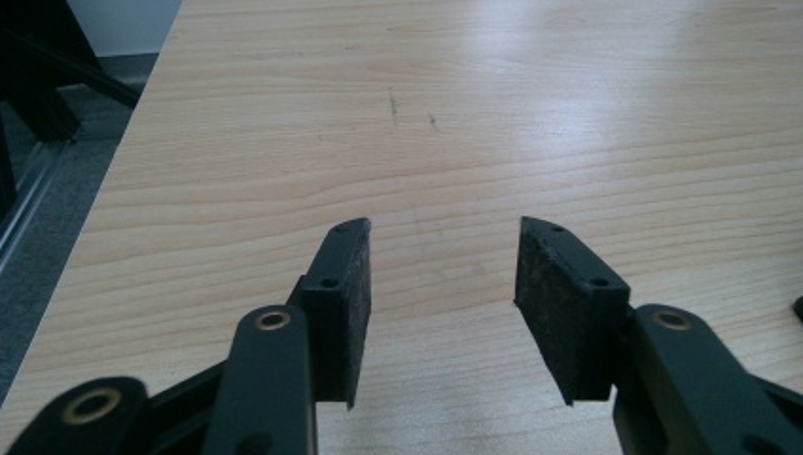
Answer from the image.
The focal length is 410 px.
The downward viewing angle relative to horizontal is 50°.
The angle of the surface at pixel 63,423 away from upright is 57°.
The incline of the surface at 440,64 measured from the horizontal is 0°.
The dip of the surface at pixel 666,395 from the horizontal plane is 85°.
